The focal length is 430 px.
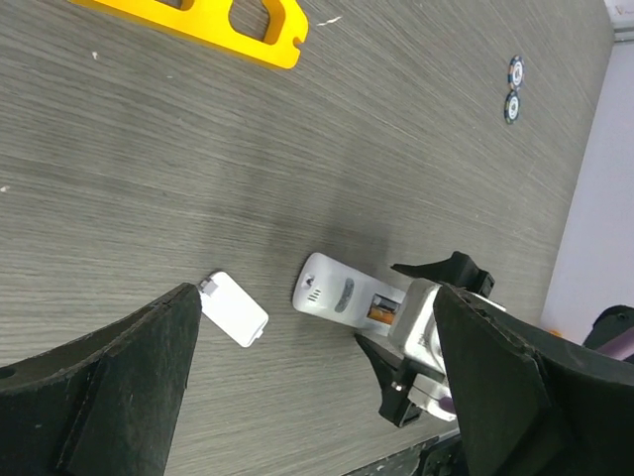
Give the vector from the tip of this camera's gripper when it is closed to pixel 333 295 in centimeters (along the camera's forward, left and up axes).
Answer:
(17.4, -1.0, -2.4)

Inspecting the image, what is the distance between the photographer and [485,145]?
492 mm

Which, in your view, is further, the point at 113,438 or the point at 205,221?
the point at 205,221

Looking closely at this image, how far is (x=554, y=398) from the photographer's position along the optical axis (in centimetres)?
7.3

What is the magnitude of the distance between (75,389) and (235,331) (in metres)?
0.22

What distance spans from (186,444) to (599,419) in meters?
0.28

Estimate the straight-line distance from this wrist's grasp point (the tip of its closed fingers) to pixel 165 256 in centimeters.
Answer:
13.2

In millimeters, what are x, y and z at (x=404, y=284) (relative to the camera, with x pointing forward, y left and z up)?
(429, -89, -46)

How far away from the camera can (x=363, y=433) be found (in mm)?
429

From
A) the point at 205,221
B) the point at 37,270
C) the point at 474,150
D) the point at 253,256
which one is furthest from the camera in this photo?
the point at 474,150

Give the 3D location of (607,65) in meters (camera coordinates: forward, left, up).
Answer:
(0.794, -0.559, 0.330)

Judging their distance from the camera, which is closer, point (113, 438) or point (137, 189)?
point (113, 438)

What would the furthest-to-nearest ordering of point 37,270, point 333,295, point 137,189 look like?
1. point 333,295
2. point 137,189
3. point 37,270

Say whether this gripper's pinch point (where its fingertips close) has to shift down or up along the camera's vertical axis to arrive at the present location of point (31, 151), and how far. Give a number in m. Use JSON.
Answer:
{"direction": "up", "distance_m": 0.057}

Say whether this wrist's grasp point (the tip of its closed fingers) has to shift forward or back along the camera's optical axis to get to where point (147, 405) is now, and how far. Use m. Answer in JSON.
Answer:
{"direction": "back", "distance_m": 0.047}

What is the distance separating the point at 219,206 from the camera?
0.27 m

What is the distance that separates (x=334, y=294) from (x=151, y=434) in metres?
0.23

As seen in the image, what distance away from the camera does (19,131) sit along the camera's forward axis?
0.19 metres

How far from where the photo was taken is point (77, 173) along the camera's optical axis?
0.681 ft

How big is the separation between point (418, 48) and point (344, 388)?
31.0 centimetres

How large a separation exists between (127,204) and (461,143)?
1.141 feet

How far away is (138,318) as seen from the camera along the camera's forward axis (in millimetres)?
109

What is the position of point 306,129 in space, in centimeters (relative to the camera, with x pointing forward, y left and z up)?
(30.0, 0.7, 7.6)

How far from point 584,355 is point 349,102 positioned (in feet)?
0.90

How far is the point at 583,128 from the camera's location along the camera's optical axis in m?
0.74

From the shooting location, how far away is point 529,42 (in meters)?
0.52
